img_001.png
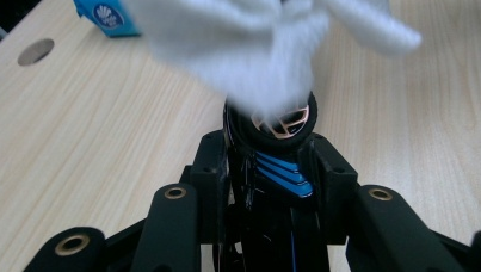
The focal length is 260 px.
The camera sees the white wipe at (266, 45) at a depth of 8.0 cm.
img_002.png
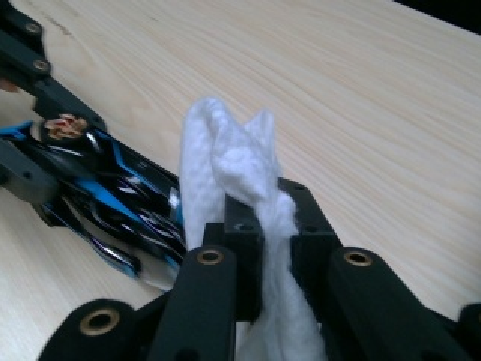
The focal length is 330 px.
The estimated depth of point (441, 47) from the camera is 34.1 cm.
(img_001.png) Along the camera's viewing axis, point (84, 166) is 21.5 cm out.
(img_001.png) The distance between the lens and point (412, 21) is 22.4 cm.
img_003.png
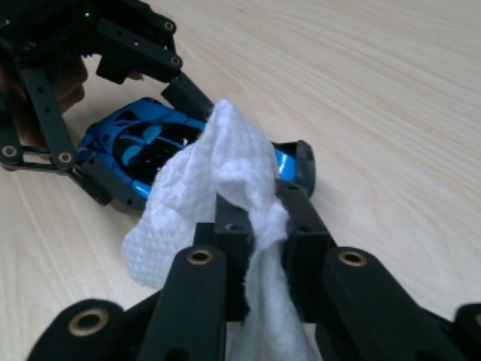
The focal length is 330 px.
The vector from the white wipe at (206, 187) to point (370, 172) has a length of 13.6 cm.
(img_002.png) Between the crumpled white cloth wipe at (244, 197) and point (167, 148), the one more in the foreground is the crumpled white cloth wipe at (244, 197).
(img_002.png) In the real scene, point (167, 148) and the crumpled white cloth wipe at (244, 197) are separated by 14.8 cm, point to point.
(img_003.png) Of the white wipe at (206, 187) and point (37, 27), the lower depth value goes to the white wipe at (206, 187).
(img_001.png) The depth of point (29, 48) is 33.2 cm.
